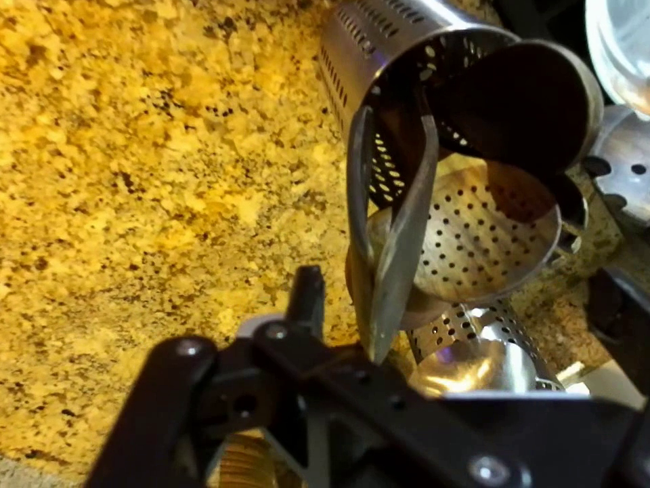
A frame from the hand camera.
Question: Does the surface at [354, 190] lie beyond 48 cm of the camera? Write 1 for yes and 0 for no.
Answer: 0

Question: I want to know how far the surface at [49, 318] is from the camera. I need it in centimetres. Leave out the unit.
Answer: 53.5

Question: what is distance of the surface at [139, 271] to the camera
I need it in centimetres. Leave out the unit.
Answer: 51.5

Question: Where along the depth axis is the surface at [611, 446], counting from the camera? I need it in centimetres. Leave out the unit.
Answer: 7.9

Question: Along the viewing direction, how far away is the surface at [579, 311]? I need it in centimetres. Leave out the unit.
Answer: 57.7

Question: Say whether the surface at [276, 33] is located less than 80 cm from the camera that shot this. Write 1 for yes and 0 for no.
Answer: 1

